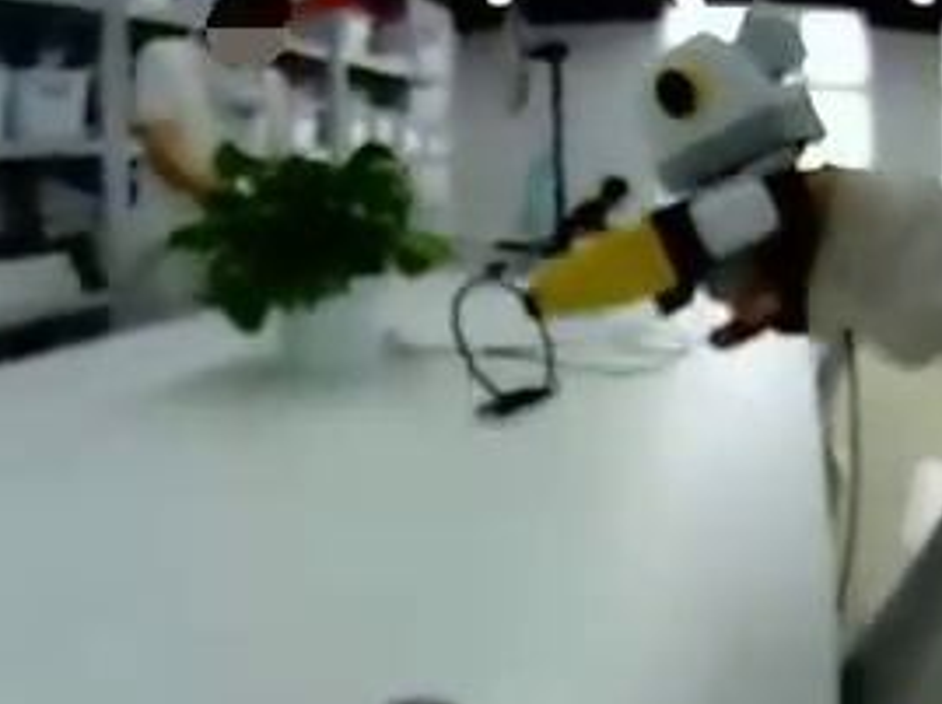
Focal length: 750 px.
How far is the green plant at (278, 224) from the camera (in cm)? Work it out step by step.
Physical size ≈ 28.2 cm
Endpoints: (194, 254), (409, 179)
Size in the image = √((409 - 194)² + (254 - 179)²) = 228 px
Distance from the camera = focal length × physical size / size in the image = 750 × 28.2 / 228 = 92.8 cm
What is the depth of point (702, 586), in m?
0.423
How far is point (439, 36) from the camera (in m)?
4.573
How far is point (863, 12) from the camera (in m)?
4.056
